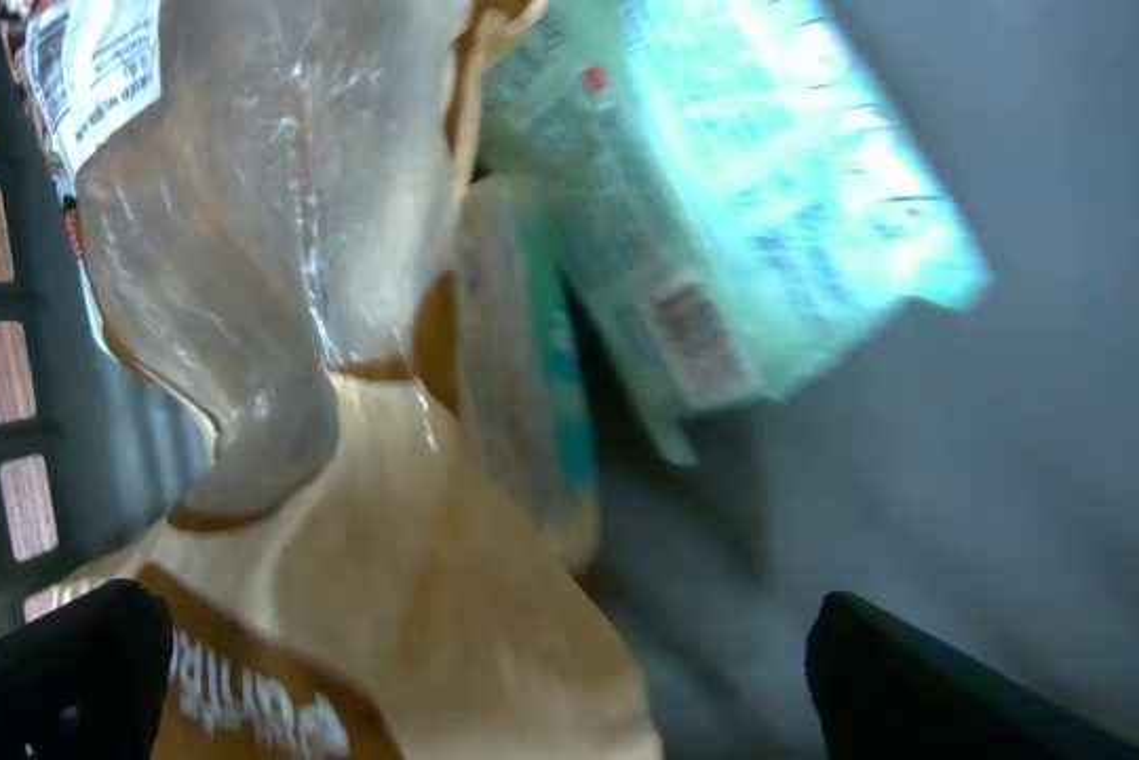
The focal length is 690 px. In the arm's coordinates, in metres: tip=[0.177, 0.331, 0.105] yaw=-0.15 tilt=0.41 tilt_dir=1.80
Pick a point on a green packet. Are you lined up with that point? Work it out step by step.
Green packet: at (695, 115)
Where the gripper would land: (492, 583)
Error right in the picture ≈ 0.035 m
Error up in the picture ≈ 0.085 m
Picture right, in the arm's axes = (cos(yaw), sin(yaw)) = (cos(-0.15), sin(-0.15)) = (0.989, -0.149)
Picture up, in the arm's axes = (-sin(yaw), cos(yaw)) = (0.149, 0.989)
Move = error right × picture right + error up × picture up = 0.035 × (0.989, -0.149) + 0.085 × (0.149, 0.989) = (0.047, 0.079) m
New position = tip + move = (0.177, 0.331) + (0.047, 0.079) = (0.224, 0.410) m
Length of the move = √(0.047² + 0.079²) = 0.092 m
Lined up (within 0.02 m)? 0.092 ≥ 0.02, so no
